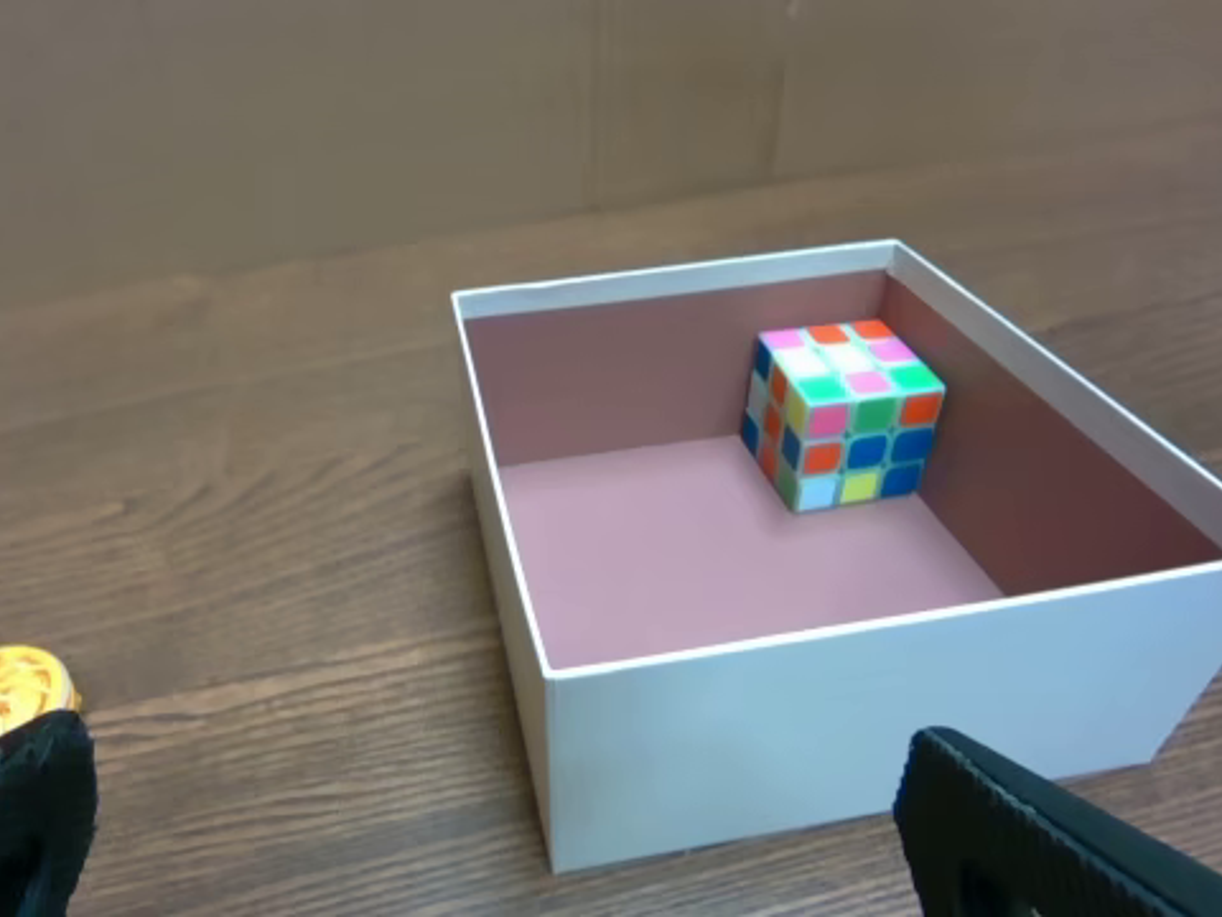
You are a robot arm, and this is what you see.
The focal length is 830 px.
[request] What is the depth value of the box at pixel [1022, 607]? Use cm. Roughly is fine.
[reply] 19
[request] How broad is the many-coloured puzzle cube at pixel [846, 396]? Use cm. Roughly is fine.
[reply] 8
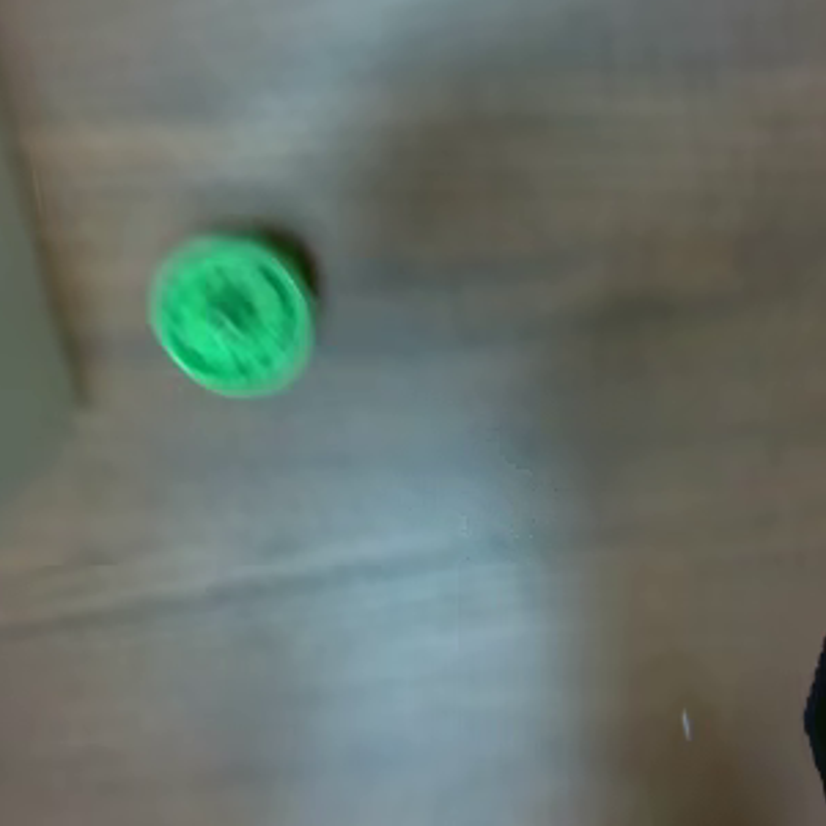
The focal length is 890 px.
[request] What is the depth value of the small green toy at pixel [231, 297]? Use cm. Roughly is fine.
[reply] 29
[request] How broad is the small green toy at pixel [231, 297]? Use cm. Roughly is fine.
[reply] 5
